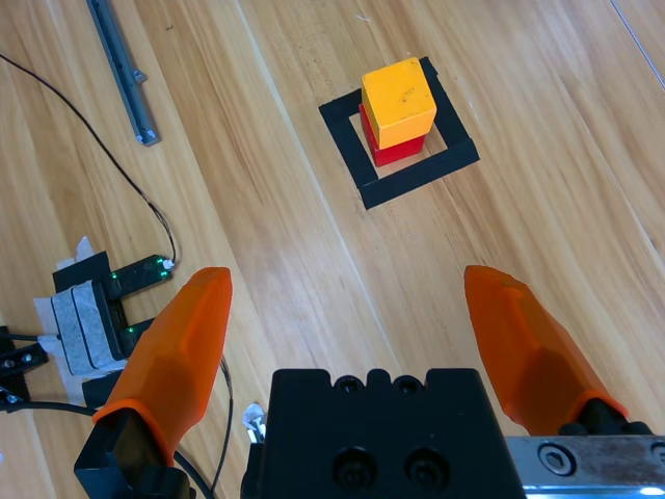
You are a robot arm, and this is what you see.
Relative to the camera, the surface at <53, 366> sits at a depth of 0.36 m.
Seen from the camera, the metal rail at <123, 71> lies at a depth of 0.37 m.
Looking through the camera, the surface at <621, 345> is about 0.31 m away.
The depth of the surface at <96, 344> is 0.34 m.
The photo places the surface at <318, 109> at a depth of 0.36 m.
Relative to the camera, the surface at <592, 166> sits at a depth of 0.32 m.
